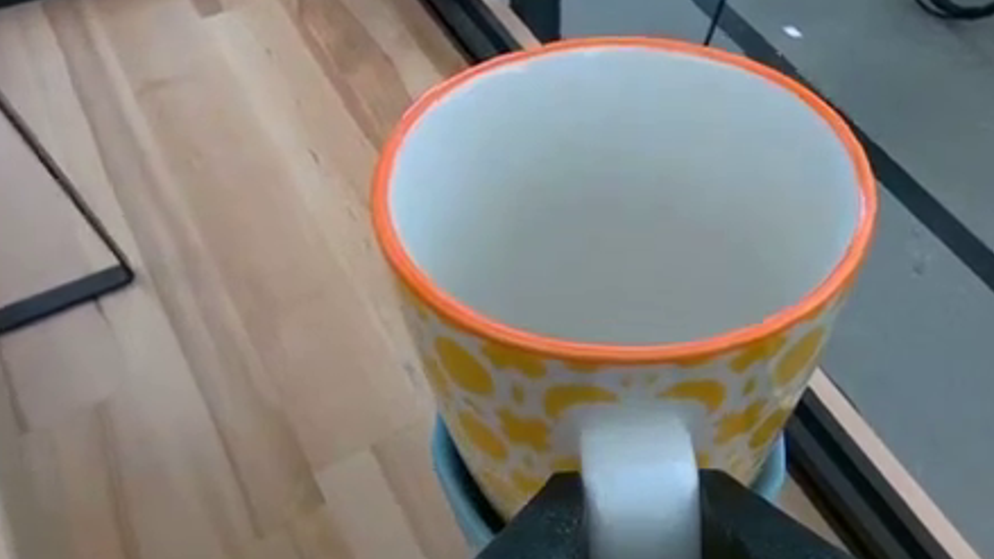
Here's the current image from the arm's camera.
**Question:** Which is true of the handle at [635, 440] compared with the yellow patterned mug: it is farther from the camera, or it is closer to the camera?
**Answer:** closer

**Question:** Which vertical direction in the image should the gripper move in to line up with the yellow patterned mug?
**Answer:** up

**Question:** To be placed on the handle, does the yellow patterned mug have to go down or up in the frame?
**Answer:** down

